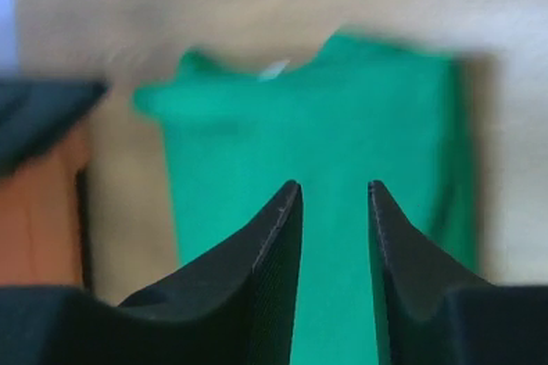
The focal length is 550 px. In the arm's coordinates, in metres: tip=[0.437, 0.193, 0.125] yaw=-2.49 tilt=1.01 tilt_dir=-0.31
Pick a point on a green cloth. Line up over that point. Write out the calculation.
Green cloth: pixel (373, 110)
Going straight down, the gripper lands at: (520, 145)
Error right in the image: about -0.072 m
Error up in the image: about 0.012 m
Image right, in the arm's axes = (cos(yaw), sin(yaw)) = (cos(-2.49), sin(-2.49)) = (-0.795, -0.606)
Image up, in the arm's axes = (-sin(yaw), cos(yaw)) = (0.606, -0.795)
Move = error right * image right + error up * image up = -0.072 * (-0.795, -0.606) + 0.012 * (0.606, -0.795) = (0.065, 0.034) m
Target = tip + move = (0.437, 0.193) + (0.065, 0.034) = (0.502, 0.227) m
Distance to move = sqrt(0.065^2 + 0.034^2) = 0.073 m
Lined up already (within 0.02 m)? 0.073 >= 0.02, so no
